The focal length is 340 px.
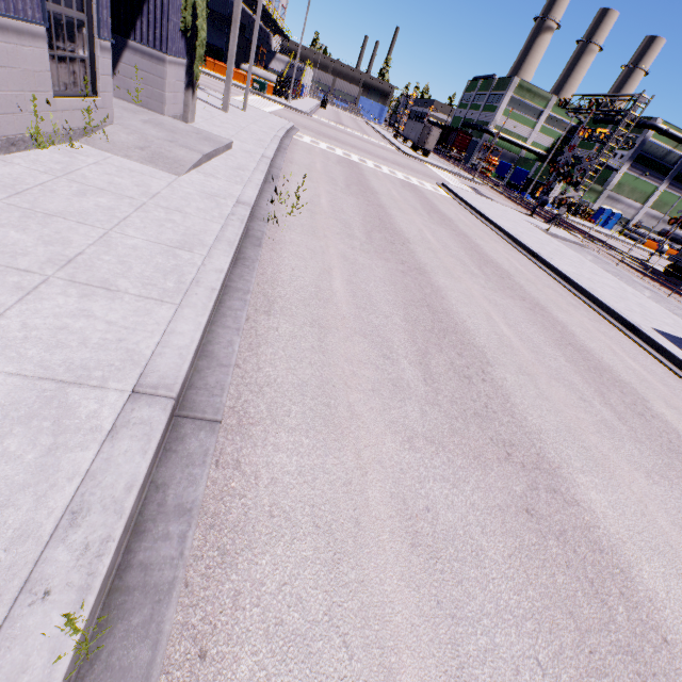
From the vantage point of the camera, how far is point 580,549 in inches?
133

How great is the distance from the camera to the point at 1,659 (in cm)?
149

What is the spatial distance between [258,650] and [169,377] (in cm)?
206

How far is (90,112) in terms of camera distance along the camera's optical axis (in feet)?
22.9

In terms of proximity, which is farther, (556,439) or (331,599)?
(556,439)

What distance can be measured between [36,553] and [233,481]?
3.95ft

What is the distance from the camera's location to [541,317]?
8.77 m

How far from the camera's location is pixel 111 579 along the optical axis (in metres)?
1.98

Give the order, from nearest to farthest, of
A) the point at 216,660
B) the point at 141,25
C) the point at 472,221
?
the point at 216,660 < the point at 141,25 < the point at 472,221

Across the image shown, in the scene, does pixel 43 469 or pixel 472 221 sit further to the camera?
pixel 472 221

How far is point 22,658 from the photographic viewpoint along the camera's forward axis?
1515 millimetres

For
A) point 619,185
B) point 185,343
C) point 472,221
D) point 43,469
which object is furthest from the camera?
point 619,185

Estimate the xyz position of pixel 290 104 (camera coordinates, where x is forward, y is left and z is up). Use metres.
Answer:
(37.19, 5.52, 25.74)

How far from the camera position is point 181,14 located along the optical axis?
9.66 m

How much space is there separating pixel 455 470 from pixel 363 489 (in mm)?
1155

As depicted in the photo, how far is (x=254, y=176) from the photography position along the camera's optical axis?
359 inches

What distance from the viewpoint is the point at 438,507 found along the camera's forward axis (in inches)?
126

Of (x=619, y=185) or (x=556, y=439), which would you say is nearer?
(x=556, y=439)

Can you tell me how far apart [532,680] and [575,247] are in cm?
2624

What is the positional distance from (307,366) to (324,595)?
92.5 inches

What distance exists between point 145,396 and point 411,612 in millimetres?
2581

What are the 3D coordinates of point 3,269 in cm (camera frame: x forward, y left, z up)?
(339, 335, 71)

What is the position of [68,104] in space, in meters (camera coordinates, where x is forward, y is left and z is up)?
(6.37, 5.08, 4.41)
